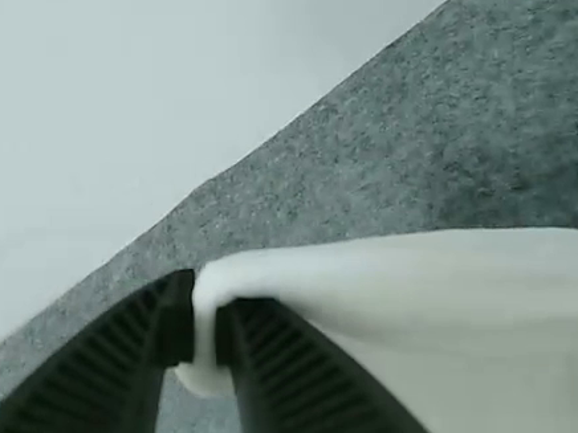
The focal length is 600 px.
Is pixel (505, 215) more than 140 millimeters from where the picture was taken?
yes
Looking at this photo, what's the depth of pixel (133, 239)? A rough figure will do. Tell me briefly.
It's about 375 millimeters away.
What distance separates pixel (58, 232) from the camera? A rough figure will do. Tell me briefly.
It's about 353 millimeters away.
please estimate depth for pixel (58, 118)
A rough figure will do. Tell me briefly.
That's 292 millimeters.
what's the real distance pixel (350, 19) to pixel (33, 23)
A rough figure will do. Tell me briefly.
That's roughly 150 millimeters.
What is the distance between pixel (133, 239) and pixel (58, 118), measured point to point? A rough figure will do. Tell me briefly.
approx 106 millimeters
Estimate depth: pixel (243, 103). A rough figure will do. Tell me briefly.
Roughly 318 millimeters.
Which is further into the scene, pixel (33, 23) or pixel (350, 19)? Tell me briefly.
Pixel (350, 19) is the farther one.
